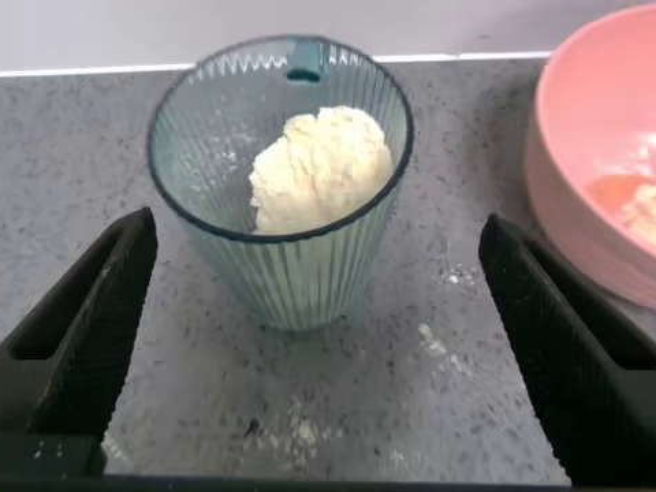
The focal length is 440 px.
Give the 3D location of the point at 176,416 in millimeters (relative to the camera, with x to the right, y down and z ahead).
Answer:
(-70, 79, 198)

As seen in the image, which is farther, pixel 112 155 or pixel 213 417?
pixel 112 155

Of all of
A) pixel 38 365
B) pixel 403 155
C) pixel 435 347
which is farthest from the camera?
pixel 435 347

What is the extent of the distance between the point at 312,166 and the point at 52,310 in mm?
116

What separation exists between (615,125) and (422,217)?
0.099 meters

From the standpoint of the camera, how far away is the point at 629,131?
0.232m

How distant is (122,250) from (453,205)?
0.196 metres

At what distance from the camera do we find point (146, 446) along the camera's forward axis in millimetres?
192

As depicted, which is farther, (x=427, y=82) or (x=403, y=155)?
(x=427, y=82)

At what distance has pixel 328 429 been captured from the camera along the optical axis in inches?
7.76

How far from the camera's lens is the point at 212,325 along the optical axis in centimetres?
22.0

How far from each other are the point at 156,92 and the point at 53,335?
267 mm

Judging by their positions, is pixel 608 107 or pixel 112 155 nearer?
pixel 608 107

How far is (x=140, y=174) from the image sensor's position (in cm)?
26.6

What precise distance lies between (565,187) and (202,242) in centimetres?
13.5

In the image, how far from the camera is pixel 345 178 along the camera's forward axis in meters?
0.172

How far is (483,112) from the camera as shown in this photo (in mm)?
284

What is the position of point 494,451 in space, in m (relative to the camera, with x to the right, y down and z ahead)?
(0.069, 0.087, 0.194)

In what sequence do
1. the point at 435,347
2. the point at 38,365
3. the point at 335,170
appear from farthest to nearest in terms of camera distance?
the point at 435,347, the point at 335,170, the point at 38,365

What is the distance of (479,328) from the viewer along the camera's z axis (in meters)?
0.220

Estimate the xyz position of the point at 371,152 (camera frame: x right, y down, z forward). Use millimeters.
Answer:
(16, -35, 168)

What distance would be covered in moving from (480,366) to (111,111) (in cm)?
27.9

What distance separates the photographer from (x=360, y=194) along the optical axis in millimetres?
170
